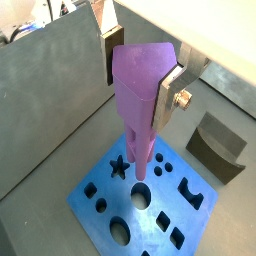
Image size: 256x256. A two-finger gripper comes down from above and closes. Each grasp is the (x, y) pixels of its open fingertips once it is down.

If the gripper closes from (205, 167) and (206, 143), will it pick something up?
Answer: Yes

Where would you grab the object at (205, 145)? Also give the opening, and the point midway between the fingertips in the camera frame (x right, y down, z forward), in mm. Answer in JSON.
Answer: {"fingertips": [[221, 149], [232, 187]], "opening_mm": 72, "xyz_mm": [242, 69, 370]}

